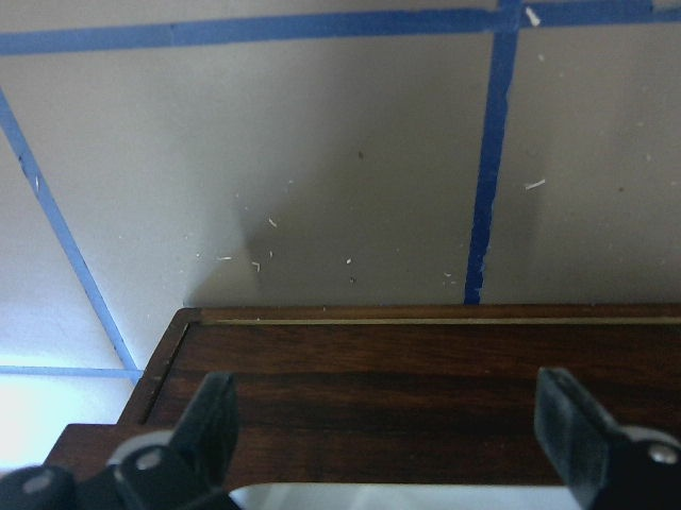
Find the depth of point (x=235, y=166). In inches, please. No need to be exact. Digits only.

10

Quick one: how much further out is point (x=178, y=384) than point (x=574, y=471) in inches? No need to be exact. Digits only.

6

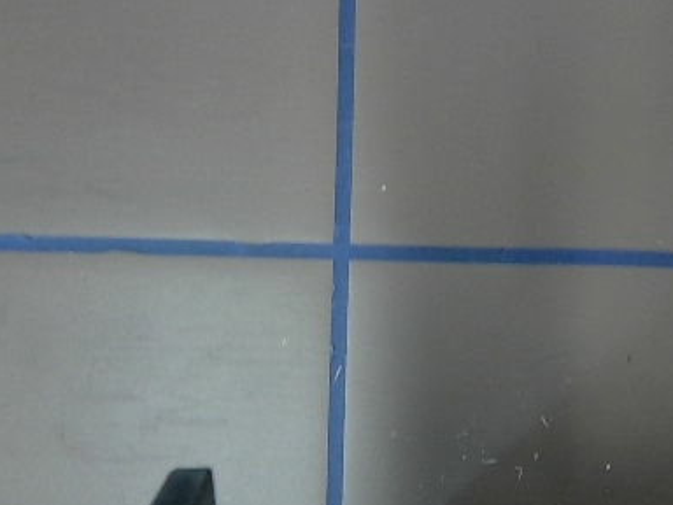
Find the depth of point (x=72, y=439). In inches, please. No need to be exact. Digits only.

20

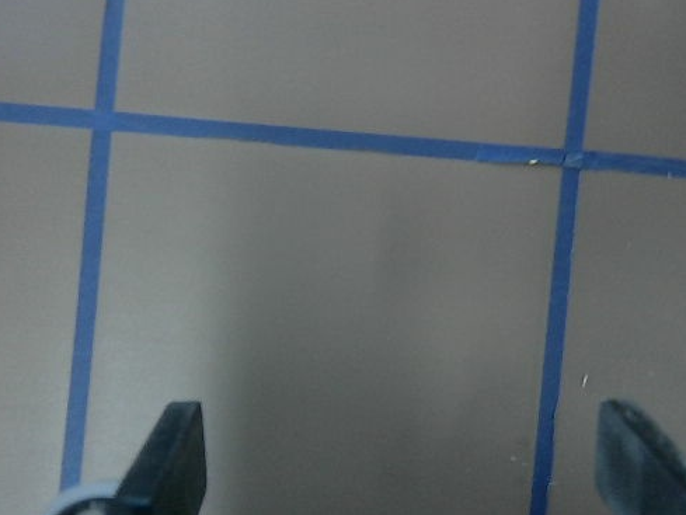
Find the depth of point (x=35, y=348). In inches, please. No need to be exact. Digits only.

13

